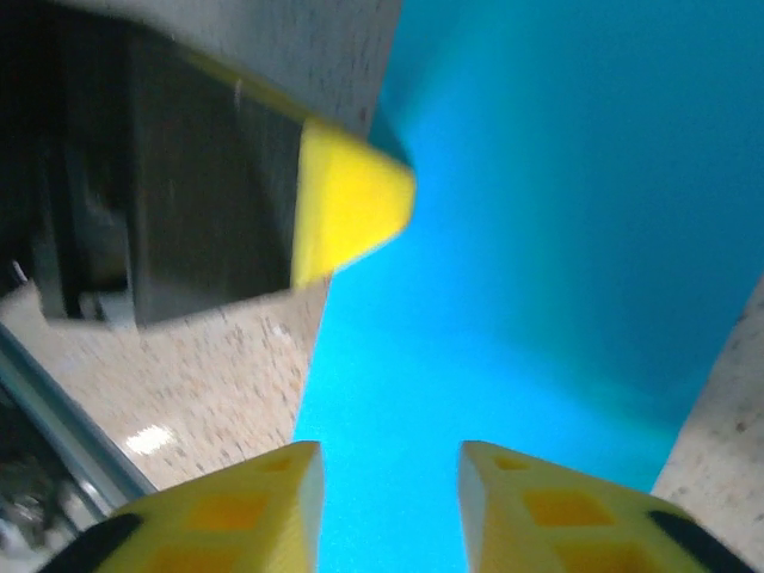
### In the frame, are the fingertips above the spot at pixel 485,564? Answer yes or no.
yes

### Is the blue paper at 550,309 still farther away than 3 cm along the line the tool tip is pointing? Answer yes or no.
yes

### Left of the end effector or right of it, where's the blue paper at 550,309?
right

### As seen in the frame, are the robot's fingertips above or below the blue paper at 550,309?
below

